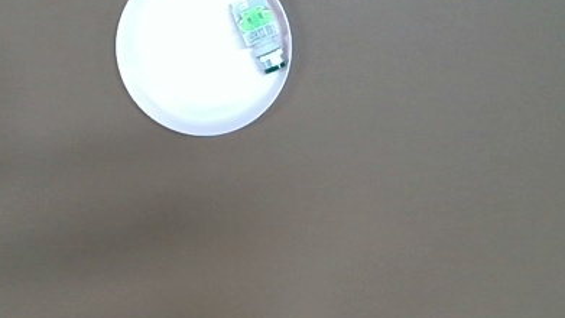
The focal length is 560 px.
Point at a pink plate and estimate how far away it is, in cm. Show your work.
Pixel: (175, 71)
Edges: (114, 47), (291, 47)
Size in the image = 291 - 114 = 177 px
Real size ≈ 18.4 cm
Distance = focal length × real size / size in the image = 560 × 18.4 / 177 = 58.2 cm
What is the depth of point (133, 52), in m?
0.595
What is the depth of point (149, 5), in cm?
58.7
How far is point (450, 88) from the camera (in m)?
0.602
